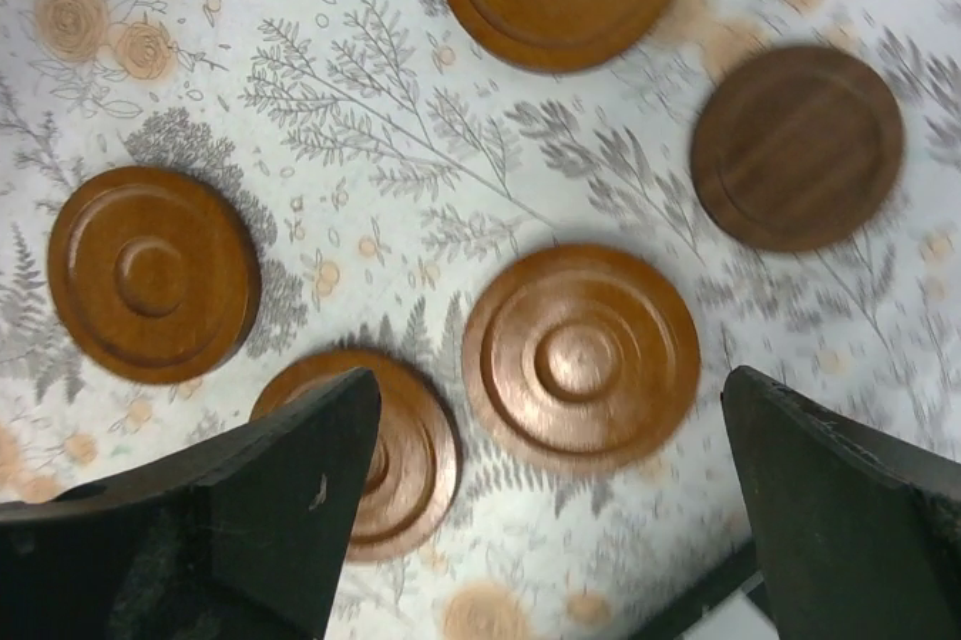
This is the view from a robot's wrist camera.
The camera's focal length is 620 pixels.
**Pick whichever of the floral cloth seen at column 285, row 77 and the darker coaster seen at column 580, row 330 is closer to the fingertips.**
darker coaster

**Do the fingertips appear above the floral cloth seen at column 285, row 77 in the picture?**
no

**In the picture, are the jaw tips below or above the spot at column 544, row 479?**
above

